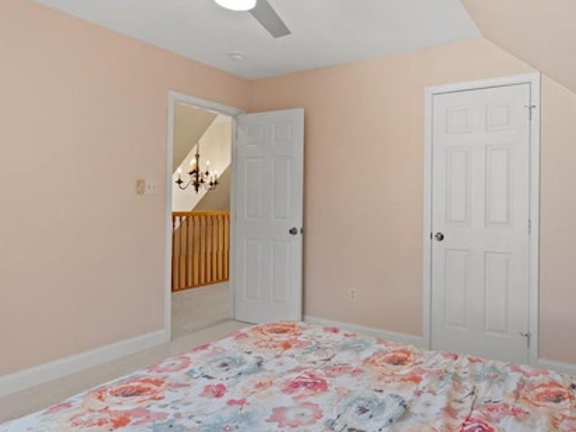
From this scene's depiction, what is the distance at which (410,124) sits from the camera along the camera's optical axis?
10.5 feet

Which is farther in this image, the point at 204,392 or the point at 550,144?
the point at 550,144

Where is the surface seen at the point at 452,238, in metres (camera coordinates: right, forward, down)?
(1.30, 3.03, 0.18)

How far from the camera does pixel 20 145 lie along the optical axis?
9.47ft

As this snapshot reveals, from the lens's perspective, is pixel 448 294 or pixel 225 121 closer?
pixel 448 294

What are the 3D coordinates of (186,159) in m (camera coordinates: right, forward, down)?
(-1.70, 7.31, -0.99)

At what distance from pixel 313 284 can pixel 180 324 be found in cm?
139

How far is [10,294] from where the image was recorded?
2896 mm

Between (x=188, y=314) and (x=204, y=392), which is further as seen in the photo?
(x=188, y=314)

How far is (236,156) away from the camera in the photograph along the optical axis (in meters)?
4.33

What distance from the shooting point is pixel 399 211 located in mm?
3315

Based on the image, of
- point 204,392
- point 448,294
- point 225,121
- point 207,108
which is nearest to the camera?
point 204,392

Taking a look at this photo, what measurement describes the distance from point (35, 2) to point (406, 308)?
11.3ft

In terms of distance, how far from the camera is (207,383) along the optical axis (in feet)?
5.08

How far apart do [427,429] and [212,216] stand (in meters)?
5.33

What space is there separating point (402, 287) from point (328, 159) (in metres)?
1.34

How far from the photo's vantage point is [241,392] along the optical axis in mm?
1473

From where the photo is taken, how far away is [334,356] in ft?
5.74

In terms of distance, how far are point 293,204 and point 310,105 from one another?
0.96 meters

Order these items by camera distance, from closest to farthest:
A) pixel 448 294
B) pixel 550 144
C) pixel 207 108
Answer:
pixel 550 144
pixel 448 294
pixel 207 108

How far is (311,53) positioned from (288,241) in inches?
68.1

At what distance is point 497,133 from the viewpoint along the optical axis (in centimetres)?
279

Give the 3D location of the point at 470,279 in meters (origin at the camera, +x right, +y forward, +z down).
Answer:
(1.41, 2.96, 0.49)
